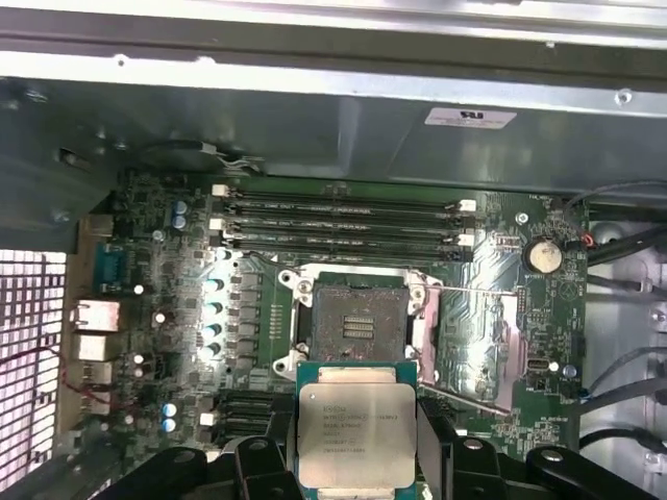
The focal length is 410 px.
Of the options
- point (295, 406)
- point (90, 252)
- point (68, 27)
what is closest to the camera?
point (68, 27)

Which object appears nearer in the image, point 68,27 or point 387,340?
point 68,27

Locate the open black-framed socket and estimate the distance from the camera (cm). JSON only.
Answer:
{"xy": [354, 322], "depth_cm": 25.7}

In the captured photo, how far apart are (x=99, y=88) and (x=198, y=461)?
10.7cm

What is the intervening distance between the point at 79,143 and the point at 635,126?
0.220 m

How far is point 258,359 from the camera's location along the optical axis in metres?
0.259

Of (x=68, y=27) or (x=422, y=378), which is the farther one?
(x=422, y=378)

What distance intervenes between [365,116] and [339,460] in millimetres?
128

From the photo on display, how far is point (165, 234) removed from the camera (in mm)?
261

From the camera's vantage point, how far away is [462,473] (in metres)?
0.098

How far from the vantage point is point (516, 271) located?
26.1 centimetres

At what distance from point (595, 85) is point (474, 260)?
15.8cm

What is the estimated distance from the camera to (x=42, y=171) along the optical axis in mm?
165

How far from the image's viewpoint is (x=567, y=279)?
10.28 inches

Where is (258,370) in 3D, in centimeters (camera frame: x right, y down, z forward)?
(-4.6, 7.2, 25.9)

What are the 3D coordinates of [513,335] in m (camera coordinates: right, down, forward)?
(0.114, 0.050, 0.259)

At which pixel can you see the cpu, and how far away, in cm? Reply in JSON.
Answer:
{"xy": [356, 425], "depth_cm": 15.0}

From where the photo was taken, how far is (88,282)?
242 millimetres

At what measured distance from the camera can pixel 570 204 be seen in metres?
0.244
